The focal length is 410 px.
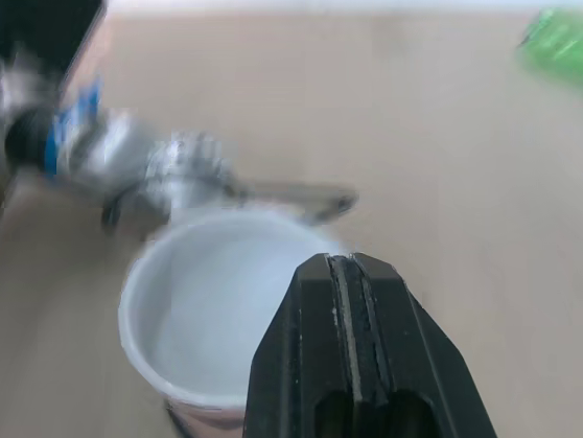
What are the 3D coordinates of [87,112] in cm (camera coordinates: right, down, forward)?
(-14.3, -7.4, 29.2)

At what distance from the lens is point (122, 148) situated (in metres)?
0.29

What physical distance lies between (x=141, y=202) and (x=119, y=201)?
1.8 cm

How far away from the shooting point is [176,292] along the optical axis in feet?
0.40

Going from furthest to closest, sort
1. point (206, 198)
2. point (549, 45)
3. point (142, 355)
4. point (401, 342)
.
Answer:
1. point (549, 45)
2. point (206, 198)
3. point (142, 355)
4. point (401, 342)

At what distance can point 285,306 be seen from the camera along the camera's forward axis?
0.241 ft

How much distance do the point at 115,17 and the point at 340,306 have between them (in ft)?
1.92

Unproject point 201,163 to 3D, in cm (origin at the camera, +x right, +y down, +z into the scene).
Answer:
(-5.9, -3.6, 27.4)

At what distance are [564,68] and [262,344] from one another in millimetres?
557

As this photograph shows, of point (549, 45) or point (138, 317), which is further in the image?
point (549, 45)

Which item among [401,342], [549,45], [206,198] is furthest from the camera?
[549,45]

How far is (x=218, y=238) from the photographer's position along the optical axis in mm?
123

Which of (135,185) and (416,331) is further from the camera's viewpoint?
(135,185)

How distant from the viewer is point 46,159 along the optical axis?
0.28 metres

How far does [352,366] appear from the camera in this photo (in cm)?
5.9

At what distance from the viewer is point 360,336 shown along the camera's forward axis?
0.209 ft

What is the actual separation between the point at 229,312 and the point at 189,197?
0.16 m

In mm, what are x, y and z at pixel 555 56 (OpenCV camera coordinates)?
(320, -197, 486)

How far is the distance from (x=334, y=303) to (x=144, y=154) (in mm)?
256

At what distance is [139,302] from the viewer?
0.11 meters

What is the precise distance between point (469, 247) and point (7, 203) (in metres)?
0.37

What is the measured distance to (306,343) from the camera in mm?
62

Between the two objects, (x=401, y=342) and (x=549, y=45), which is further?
(x=549, y=45)
